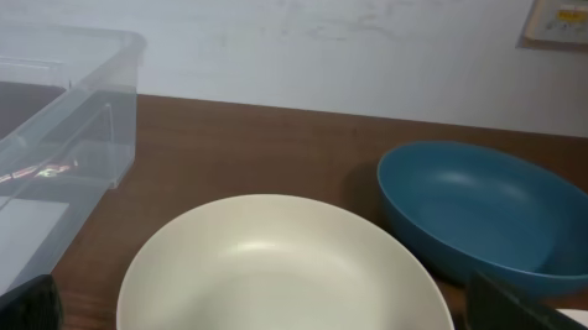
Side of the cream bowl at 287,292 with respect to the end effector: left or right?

Right, I think.

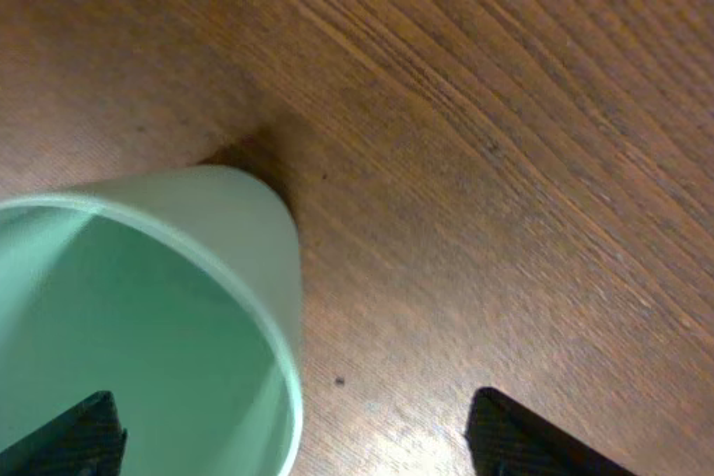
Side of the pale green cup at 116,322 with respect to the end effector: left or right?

Left, I think.

